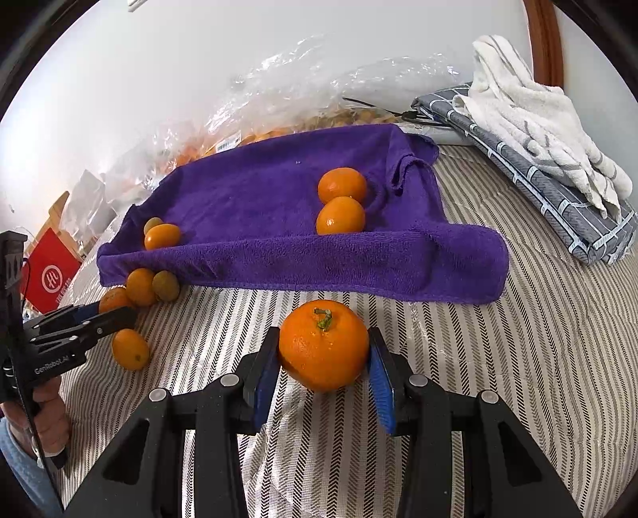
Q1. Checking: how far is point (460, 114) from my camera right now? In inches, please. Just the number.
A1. 8.1

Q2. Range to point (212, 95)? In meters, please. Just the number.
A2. 0.362

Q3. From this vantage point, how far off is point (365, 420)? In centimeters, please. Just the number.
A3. 9.8

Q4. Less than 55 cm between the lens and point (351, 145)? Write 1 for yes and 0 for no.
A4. 1

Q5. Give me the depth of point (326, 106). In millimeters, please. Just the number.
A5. 310

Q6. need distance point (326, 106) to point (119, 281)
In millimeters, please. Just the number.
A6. 366

